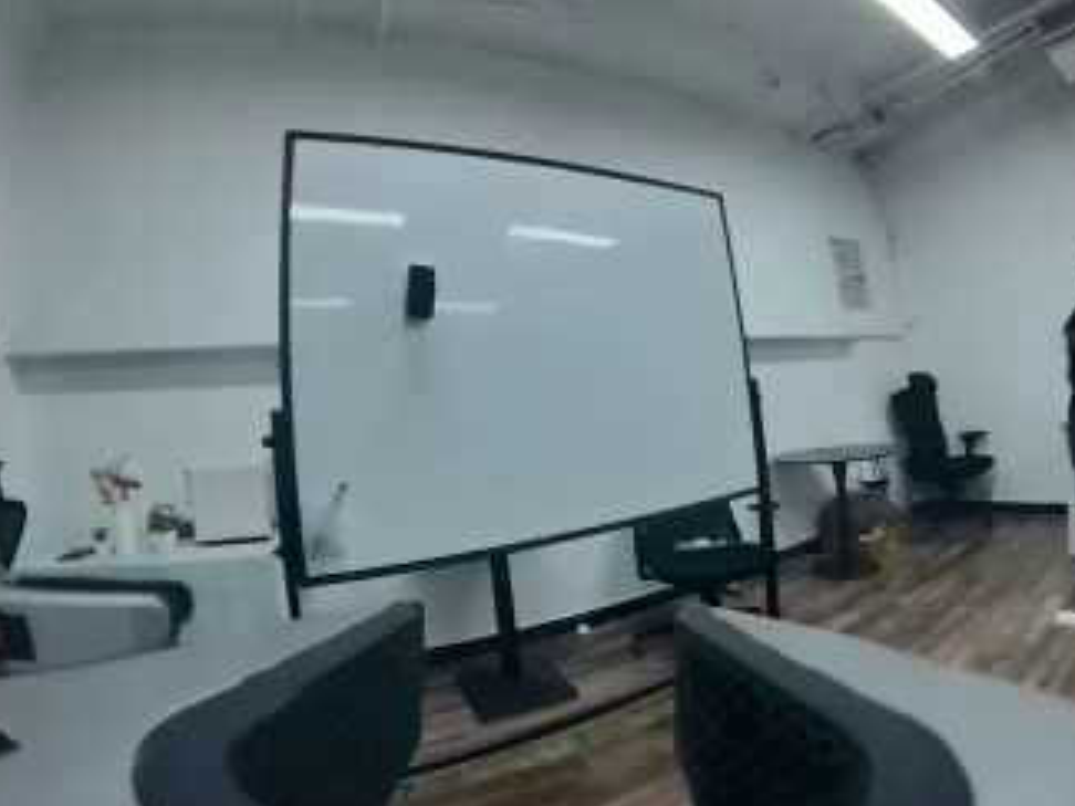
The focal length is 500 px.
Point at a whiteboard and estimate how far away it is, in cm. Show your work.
Position in the image: (509, 349)
Edge pixels: (469, 152), (528, 549)
Apparent span = √((528 − 469)² + (549 − 152)²) = 401 px
Physical span ≈ 93.0 cm
Distance = focal length × physical span / apparent span = 500 × 93.0 / 401 = 116.0 cm
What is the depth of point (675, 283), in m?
1.353
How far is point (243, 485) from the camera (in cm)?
155.6
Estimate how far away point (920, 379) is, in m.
3.616
